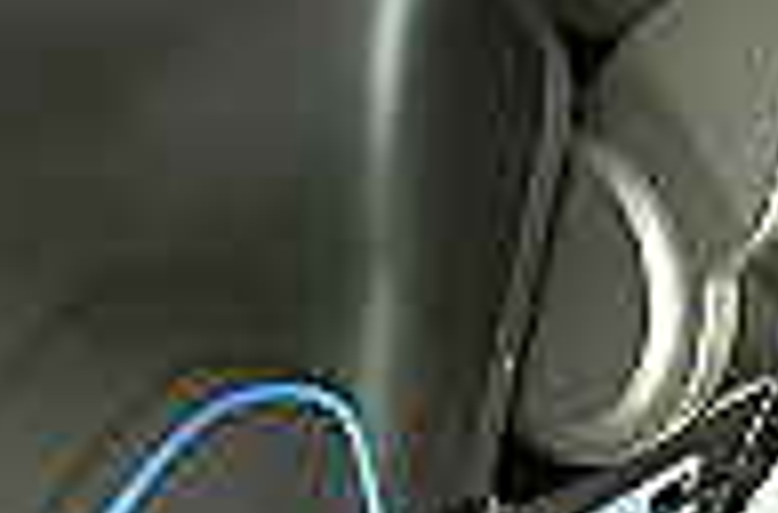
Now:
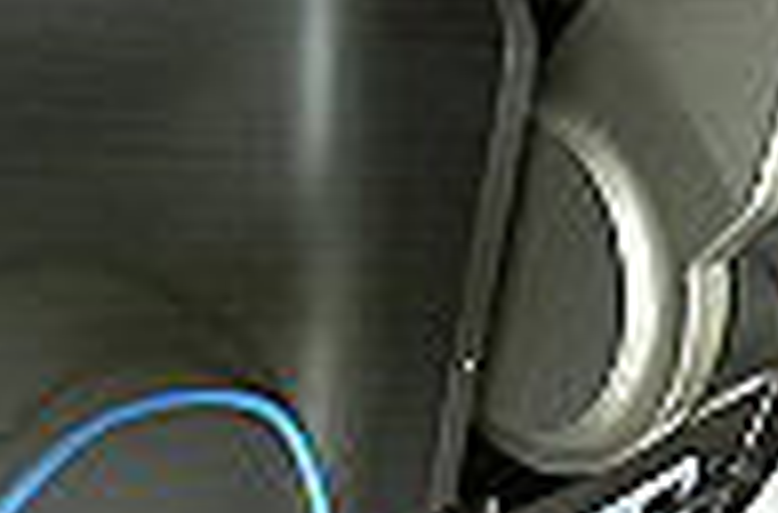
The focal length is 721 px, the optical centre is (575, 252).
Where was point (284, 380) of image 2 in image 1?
[346, 375]
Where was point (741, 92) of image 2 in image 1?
[752, 132]
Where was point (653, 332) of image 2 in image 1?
[673, 339]
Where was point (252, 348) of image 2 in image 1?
[322, 347]
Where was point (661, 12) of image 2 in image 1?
[683, 60]
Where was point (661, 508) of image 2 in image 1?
[668, 501]
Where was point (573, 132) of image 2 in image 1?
[604, 162]
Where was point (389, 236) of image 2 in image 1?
[439, 250]
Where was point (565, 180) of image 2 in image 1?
[595, 203]
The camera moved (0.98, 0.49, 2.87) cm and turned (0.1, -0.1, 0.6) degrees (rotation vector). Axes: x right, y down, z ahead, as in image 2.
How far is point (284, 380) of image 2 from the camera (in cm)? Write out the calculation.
Match in image 1: (346, 375)
Lens distortion: small
Without the rotation = (346, 375) rotated by (-0.1, 0.1, -0.6) degrees = (349, 379)
Shift in x = 349 − 284 = 65 px
Pixels from centre = 349 − 575 = -226 px
Depth = (focal length × move right − pixels from centre × move ahead) / shift = (721 × 0.98 − (-226) × 2.87) / 65 = (706.58 − (-648.62)) / 65 = 1355.2 / 65 = 20.8 cm
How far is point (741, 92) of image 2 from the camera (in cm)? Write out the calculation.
Match in image 1: (752, 132)
Lens distortion: small
Without the rotation = (752, 132) rotated by (-0.1, 0.1, -0.6) degrees = (752, 131)
Shift in y = 131 − 92 = 39 px
Pixels from centre = 131 − 252 = -121 px
Depth = (focal length × move down − pixels from centre × move ahead) / shift = (721 × 0.49 − (-121) × 2.87) / 39 = (353.29 − (-347.27)) / 39 = 700.56 / 39 = 18.0 cm
